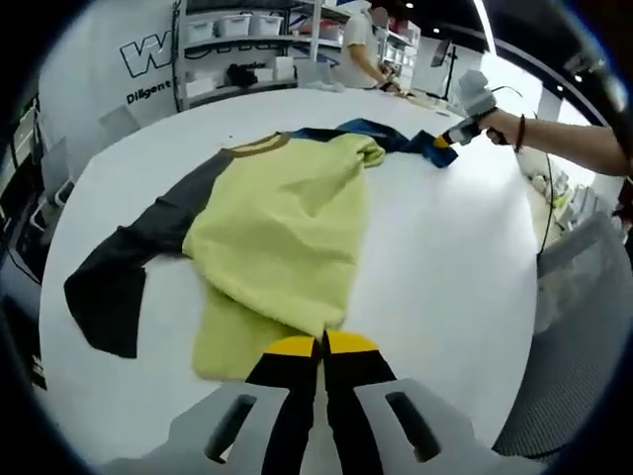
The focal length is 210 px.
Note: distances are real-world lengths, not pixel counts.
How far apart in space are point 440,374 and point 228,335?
0.158m

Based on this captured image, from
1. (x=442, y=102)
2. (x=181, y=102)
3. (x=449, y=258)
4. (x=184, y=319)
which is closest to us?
(x=184, y=319)

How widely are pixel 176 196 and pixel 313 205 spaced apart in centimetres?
18.3

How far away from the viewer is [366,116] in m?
0.567

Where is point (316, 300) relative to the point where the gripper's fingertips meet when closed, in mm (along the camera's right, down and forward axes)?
(-1, -5, 22)

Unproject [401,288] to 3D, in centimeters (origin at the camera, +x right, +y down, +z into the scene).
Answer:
(6.7, 4.3, 16.5)

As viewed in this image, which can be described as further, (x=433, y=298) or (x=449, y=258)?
(x=449, y=258)

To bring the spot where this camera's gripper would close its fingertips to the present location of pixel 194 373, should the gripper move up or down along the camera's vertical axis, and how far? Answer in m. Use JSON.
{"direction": "down", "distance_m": 0.044}

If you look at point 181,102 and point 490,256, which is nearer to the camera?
point 490,256

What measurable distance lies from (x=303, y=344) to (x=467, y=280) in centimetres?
17.7

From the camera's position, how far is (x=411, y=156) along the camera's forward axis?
36.5cm

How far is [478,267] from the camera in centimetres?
18.6

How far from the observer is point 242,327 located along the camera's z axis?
0.131 meters

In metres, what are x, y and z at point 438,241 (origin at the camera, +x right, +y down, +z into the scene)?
(0.130, 0.005, 0.208)

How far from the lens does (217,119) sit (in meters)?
0.489

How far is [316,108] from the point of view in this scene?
23.03 inches

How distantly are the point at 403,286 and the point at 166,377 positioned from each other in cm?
20.4

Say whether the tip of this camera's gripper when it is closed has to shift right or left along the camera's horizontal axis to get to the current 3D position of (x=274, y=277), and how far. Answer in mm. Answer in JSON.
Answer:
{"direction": "left", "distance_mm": 33}

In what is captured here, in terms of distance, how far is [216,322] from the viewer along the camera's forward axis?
131mm

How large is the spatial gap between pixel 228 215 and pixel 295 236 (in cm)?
6.4

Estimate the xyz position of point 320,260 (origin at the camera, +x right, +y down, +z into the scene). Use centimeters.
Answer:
(0.0, 1.8, 16.4)

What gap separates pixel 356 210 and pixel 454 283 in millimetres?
126

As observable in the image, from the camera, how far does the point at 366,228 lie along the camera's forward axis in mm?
211

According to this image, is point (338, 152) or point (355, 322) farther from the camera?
point (338, 152)

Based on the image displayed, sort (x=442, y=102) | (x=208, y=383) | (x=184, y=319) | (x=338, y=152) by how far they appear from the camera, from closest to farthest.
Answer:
(x=208, y=383)
(x=184, y=319)
(x=338, y=152)
(x=442, y=102)

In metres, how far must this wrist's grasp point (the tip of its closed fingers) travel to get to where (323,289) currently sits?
0.030

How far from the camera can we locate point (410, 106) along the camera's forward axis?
94.2 cm
